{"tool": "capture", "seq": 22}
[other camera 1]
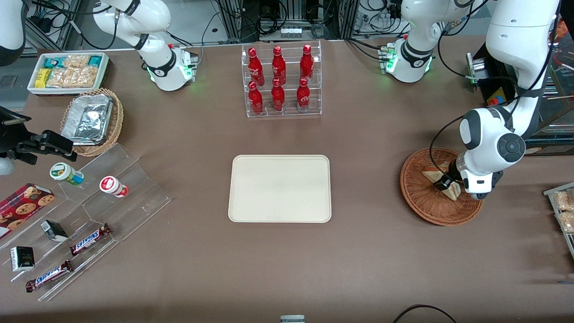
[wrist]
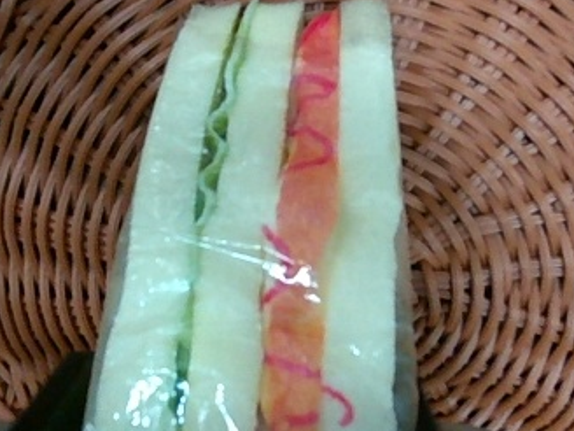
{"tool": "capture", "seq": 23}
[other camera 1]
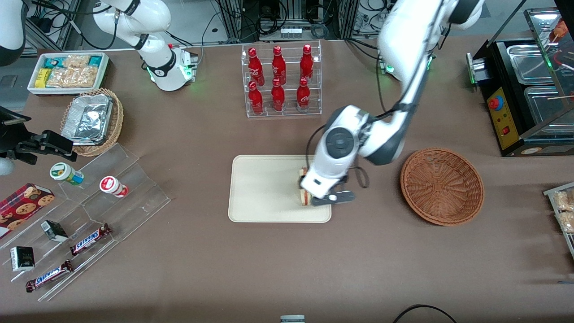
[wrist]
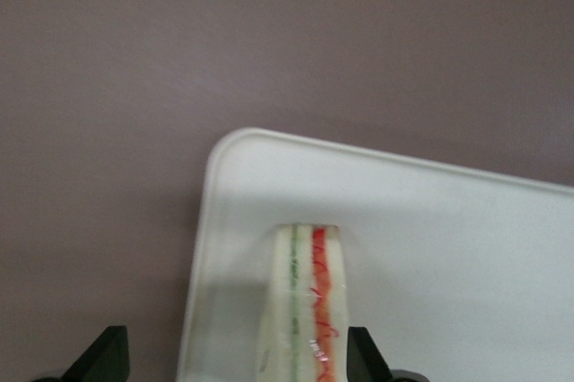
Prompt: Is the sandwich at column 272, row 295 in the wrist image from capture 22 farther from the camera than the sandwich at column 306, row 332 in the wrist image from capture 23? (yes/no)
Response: no

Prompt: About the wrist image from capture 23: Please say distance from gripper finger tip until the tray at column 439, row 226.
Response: 0.209 m

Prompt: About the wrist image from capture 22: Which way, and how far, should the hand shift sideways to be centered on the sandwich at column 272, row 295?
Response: right by 0.008 m

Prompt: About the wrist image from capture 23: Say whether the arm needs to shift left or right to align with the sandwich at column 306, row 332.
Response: right

